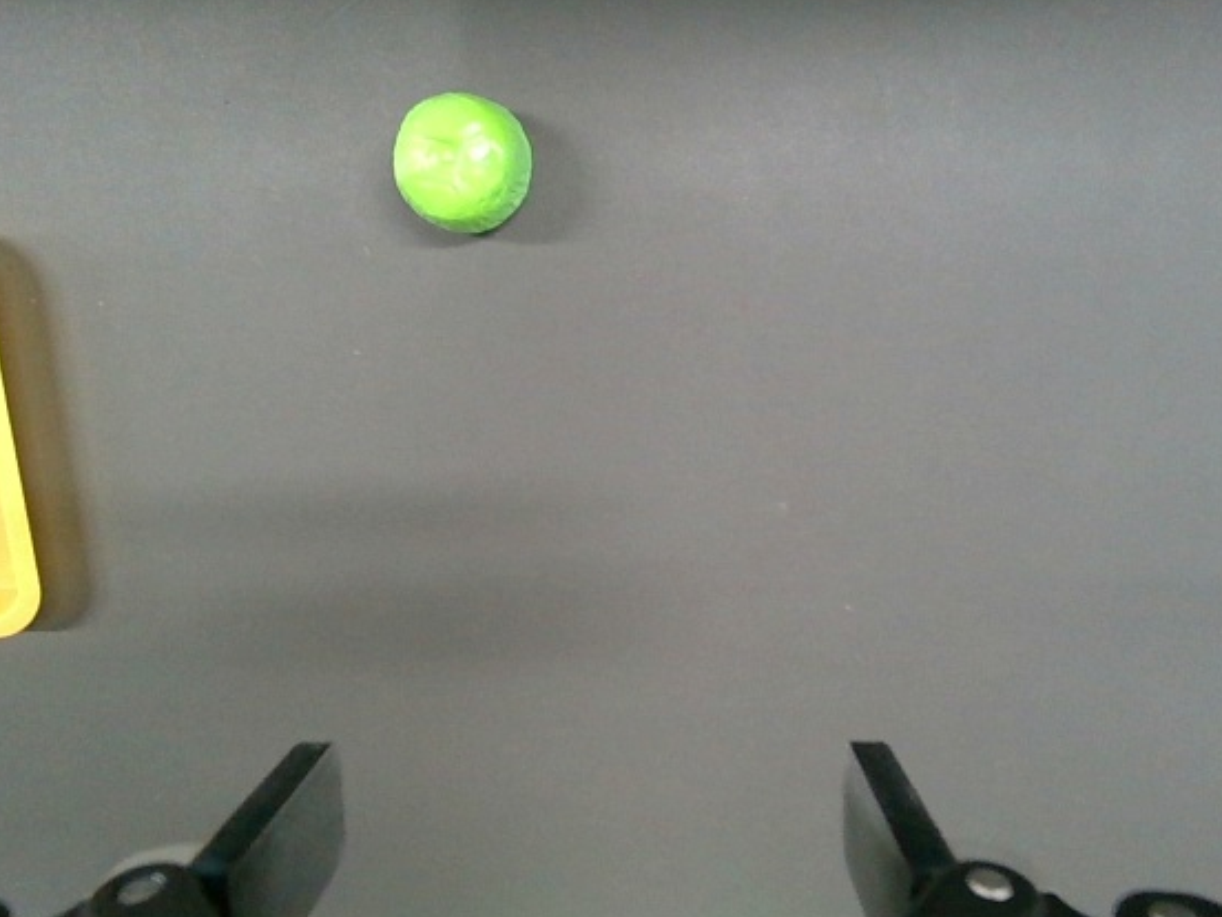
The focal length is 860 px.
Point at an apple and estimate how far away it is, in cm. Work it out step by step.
Pixel: (461, 165)
Edges: (392, 163), (532, 163)
Span in pixels = 532 − 392 = 140 px
Actual span ≈ 7.9 cm
Distance from the camera = focal length × actual span / span in pixels = 860 × 7.9 / 140 = 48.5 cm
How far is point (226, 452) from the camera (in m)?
0.557
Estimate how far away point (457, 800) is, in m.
0.617
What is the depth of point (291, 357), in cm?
54.1
